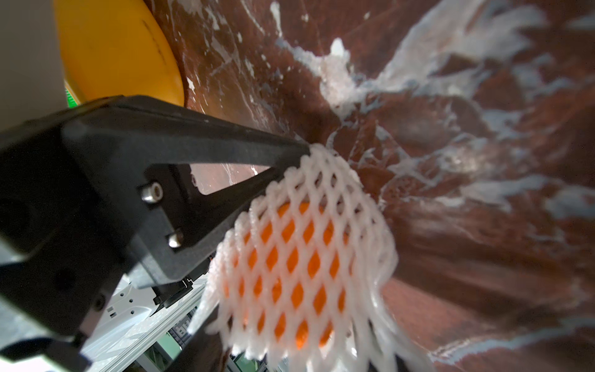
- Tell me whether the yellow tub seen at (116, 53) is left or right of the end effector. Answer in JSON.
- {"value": "left"}
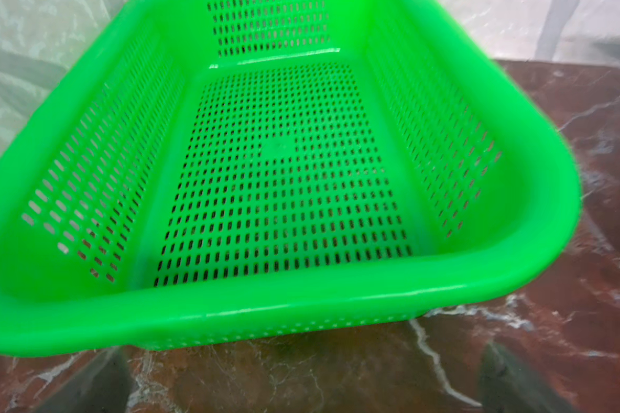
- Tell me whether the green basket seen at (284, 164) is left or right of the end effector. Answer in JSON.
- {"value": "left"}
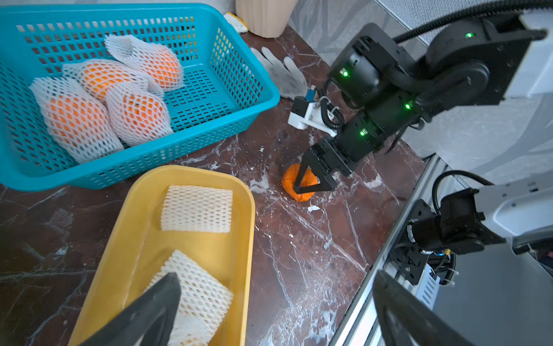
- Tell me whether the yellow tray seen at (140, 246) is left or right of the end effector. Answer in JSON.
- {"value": "left"}
